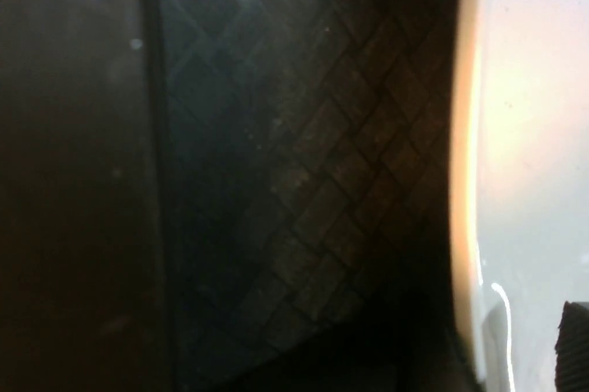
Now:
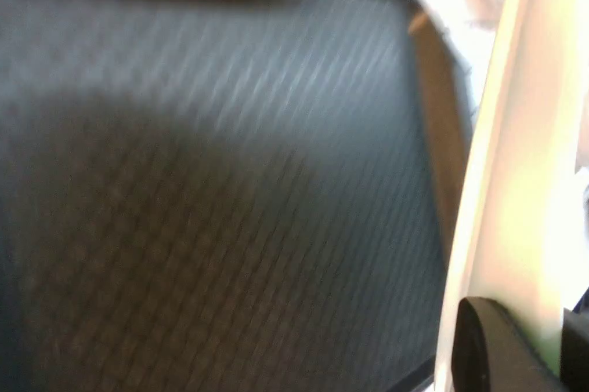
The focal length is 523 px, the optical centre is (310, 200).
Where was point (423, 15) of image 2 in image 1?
out of view
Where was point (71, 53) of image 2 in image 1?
out of view
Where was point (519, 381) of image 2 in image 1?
on the gripper
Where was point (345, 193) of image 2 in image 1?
out of view
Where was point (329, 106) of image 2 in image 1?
out of view
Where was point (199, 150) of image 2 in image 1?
out of view
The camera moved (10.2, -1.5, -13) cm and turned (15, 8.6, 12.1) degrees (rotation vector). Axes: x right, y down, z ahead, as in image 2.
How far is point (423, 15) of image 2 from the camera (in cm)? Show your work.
Same point in image 1: out of view, so can't triangulate
Depth by eye ≈ 44.0 cm
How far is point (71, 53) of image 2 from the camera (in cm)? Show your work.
Same point in image 1: out of view, so can't triangulate
Depth by eye ≈ 22.3 cm
